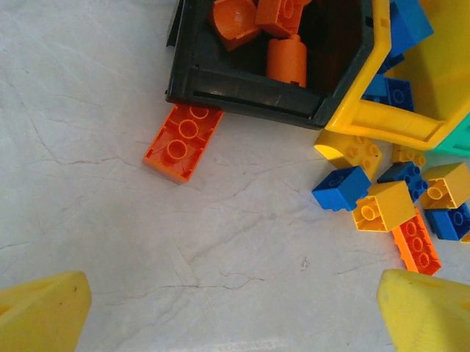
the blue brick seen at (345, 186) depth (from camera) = 219 mm
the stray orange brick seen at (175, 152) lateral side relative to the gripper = Left
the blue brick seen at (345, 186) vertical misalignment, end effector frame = Down 30 mm
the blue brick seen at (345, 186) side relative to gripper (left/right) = Right
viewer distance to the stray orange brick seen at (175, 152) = 185 mm
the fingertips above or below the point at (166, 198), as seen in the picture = Below
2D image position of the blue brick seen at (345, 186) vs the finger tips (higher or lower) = Higher
